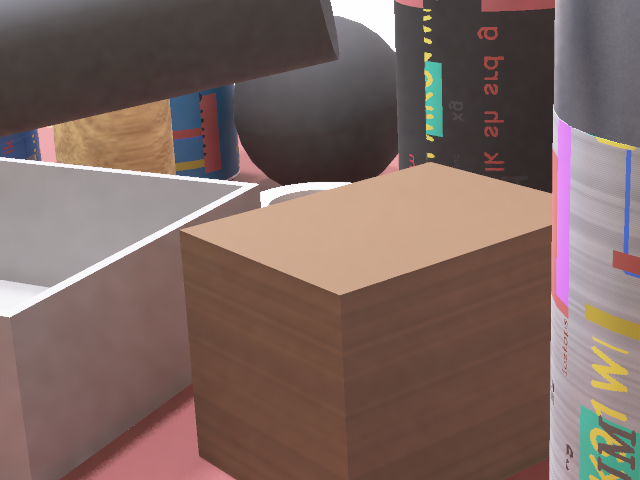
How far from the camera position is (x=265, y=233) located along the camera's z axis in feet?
0.895

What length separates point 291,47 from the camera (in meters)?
0.182

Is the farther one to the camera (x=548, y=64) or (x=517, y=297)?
(x=548, y=64)

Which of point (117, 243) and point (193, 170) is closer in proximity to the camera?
point (117, 243)

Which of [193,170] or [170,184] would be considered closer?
[170,184]

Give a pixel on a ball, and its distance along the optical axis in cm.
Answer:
(324, 114), 44.8 cm

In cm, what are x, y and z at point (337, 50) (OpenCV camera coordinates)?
(0.3, -2.8, 19.0)

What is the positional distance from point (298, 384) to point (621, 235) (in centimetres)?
10.6

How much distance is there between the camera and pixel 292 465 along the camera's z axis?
0.865 feet

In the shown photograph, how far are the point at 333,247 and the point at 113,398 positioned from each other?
0.075 metres

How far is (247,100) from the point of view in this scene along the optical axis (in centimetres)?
46.1

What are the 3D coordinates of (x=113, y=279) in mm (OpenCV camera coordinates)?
(-48, 9, 298)

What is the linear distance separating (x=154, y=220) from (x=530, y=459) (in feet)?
0.455

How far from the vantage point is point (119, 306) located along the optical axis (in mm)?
301

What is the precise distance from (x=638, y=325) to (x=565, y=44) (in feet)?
0.122

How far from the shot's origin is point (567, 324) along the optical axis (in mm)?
176

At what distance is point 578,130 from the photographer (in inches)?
6.52

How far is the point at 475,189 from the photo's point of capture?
29.6cm
